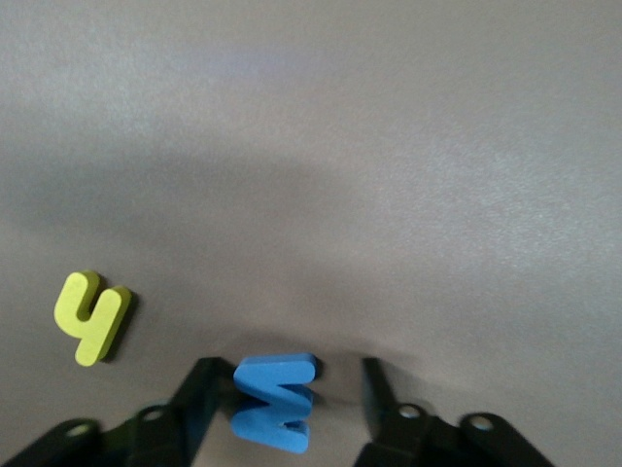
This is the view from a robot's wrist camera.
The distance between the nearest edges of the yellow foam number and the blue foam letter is 4.8 centimeters.
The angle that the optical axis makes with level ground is 85°.
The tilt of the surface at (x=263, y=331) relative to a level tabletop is 0°.
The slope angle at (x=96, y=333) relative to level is 1°.
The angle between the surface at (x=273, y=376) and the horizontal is 3°.
